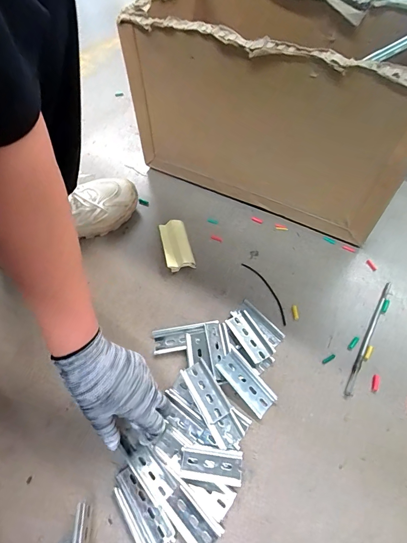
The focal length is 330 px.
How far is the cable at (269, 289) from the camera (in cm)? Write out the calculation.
Edges: (242, 263), (286, 325)
Physical size: about 12.1 cm
Size in pixels = sqrt((286 - 242)^2 + (325 - 263)^2) = 76 px
Depth = focal length * physical size / size in pixels = 330 * 12.1 / 76 = 52.5 cm
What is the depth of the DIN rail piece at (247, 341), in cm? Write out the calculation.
Edges: (232, 311), (266, 359)
Physical size: about 8.6 cm
Size in pixels = sqrt((266 - 232)^2 + (359 - 311)^2) = 59 px
Depth = focal length * physical size / size in pixels = 330 * 8.6 / 59 = 48.1 cm
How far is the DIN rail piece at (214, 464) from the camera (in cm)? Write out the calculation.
Edges: (179, 461), (242, 470)
Physical size: about 7.5 cm
Size in pixels = sqrt((242 - 179)^2 + (470 - 461)^2) = 64 px
Depth = focal length * physical size / size in pixels = 330 * 7.5 / 64 = 38.7 cm
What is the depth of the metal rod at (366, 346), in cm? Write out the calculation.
Edges: (389, 282), (345, 397)
Physical size: about 17.7 cm
Size in pixels = sqrt((389 - 345)^2 + (397 - 282)^2) = 123 px
Depth = focal length * physical size / size in pixels = 330 * 17.7 / 123 = 47.5 cm
